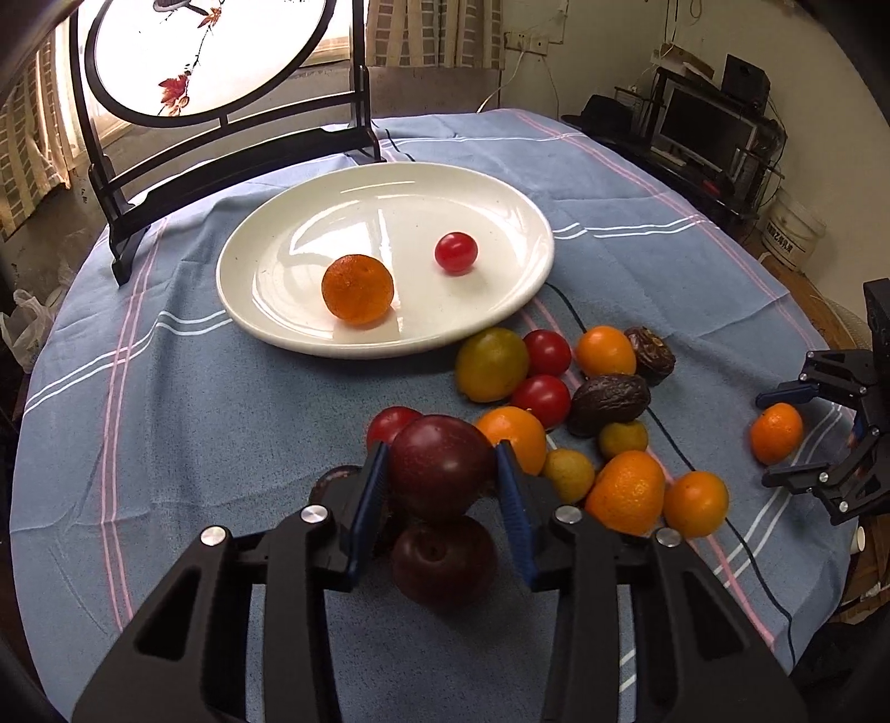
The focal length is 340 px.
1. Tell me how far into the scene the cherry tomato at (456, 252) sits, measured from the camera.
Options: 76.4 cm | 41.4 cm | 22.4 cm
22.4 cm
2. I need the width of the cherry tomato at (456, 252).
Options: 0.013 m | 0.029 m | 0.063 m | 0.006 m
0.029 m
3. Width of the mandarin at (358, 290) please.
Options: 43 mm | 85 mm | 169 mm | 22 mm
43 mm
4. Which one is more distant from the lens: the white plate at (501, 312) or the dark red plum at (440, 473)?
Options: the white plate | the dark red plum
the white plate
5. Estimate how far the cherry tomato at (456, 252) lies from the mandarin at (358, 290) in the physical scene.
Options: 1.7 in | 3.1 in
3.1 in
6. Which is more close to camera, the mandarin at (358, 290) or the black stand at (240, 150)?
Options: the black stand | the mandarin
the mandarin
